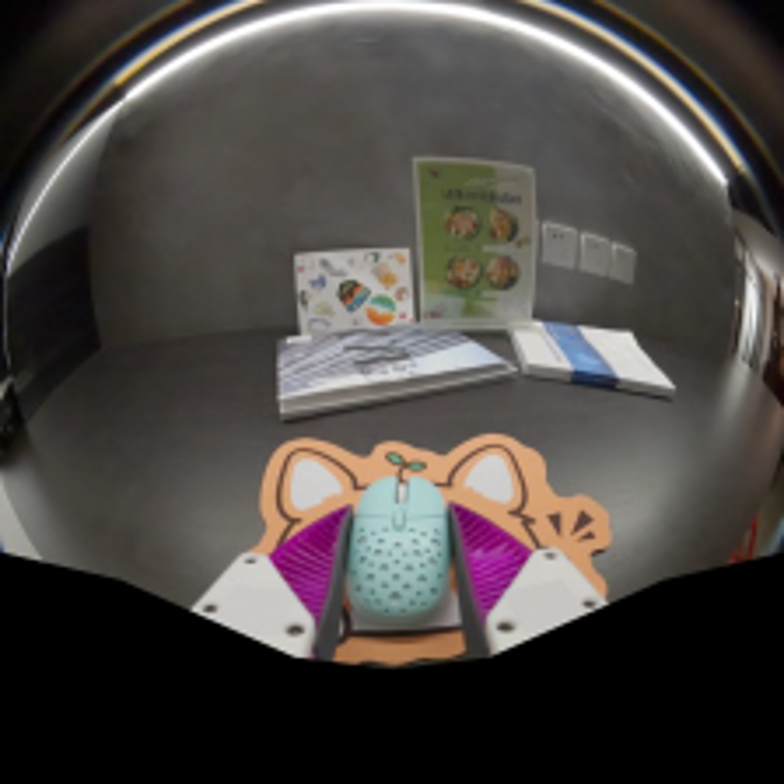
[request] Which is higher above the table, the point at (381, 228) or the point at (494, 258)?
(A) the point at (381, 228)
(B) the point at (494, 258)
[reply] (A)
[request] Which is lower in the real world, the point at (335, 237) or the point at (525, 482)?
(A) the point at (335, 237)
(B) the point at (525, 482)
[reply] (B)
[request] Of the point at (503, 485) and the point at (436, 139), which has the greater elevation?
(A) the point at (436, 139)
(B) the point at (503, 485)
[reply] (A)
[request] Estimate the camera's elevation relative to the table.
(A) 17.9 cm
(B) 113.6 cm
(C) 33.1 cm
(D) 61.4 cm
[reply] (A)
